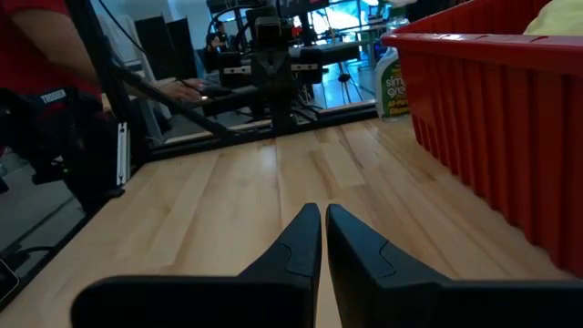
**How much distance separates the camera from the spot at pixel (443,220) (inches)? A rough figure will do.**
around 14 in

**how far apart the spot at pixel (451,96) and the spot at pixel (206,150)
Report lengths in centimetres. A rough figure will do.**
around 55 cm

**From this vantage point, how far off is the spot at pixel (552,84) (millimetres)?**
around 198 mm

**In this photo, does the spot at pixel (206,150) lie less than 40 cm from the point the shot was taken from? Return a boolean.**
false

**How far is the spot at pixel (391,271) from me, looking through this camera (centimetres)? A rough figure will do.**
around 6 cm

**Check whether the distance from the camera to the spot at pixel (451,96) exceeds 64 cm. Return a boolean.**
false

